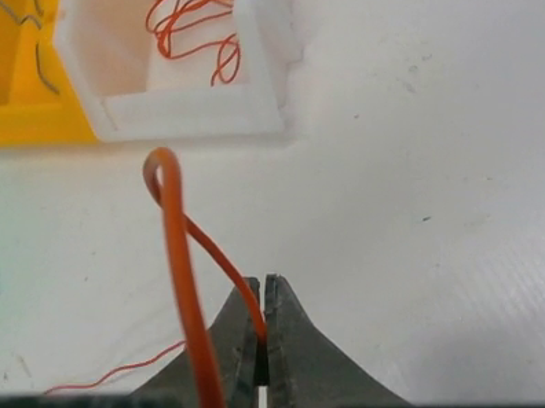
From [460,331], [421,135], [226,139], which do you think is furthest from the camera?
[226,139]

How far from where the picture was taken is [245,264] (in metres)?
0.341

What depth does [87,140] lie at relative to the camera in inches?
14.38

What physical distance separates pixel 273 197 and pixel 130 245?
0.100 metres

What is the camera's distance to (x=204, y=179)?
36.2 cm

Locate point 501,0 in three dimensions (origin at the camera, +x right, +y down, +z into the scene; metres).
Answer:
(0.124, -0.111, 0.323)

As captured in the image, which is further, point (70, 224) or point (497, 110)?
point (70, 224)

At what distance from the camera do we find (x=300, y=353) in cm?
9.3

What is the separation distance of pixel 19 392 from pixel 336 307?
22.1 cm

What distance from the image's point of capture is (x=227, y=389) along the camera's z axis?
79mm

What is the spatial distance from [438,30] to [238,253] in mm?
169

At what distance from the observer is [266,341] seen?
0.101 meters

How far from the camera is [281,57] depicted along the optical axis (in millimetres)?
340

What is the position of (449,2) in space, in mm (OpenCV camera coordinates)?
(98, -114, 333)

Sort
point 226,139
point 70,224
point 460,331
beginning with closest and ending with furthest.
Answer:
point 460,331
point 226,139
point 70,224

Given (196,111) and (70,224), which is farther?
(70,224)

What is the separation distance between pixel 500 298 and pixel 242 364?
231 millimetres

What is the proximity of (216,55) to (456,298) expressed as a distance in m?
0.207

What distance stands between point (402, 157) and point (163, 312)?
0.548ft

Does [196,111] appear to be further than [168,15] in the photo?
No

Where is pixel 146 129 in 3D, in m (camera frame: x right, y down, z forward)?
(-0.075, -0.044, 0.347)

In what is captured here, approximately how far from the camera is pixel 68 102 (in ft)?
1.146

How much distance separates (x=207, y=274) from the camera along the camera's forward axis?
347 millimetres
